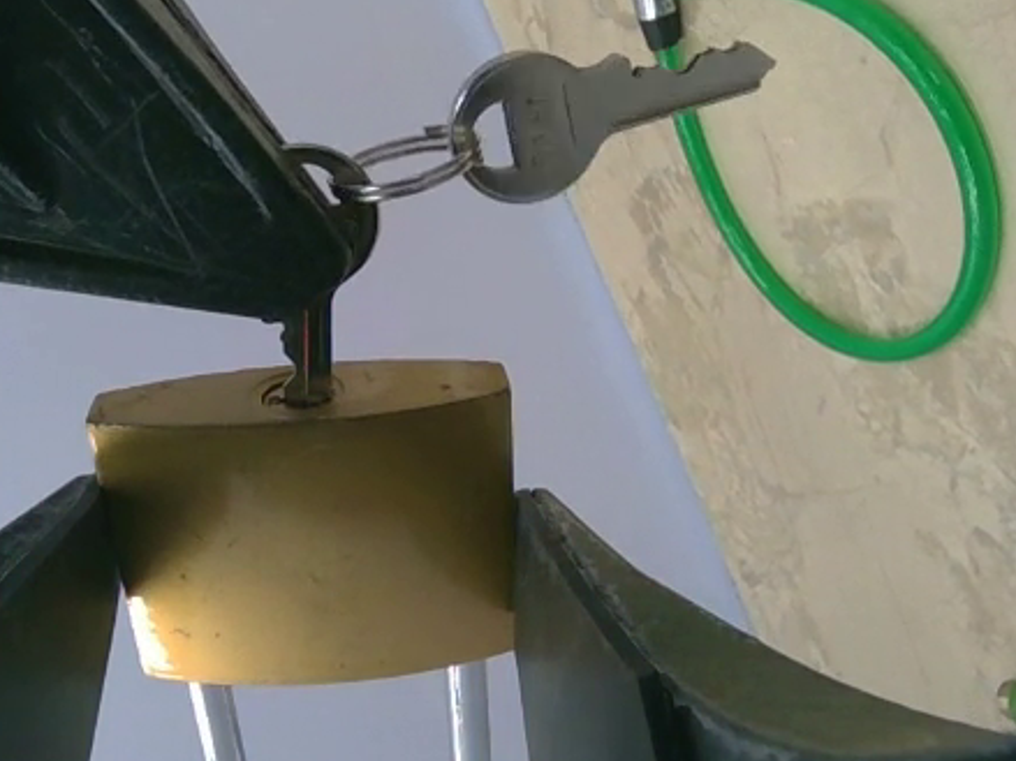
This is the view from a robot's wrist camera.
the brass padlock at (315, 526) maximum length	2.1 inches
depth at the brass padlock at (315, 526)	5.0 inches
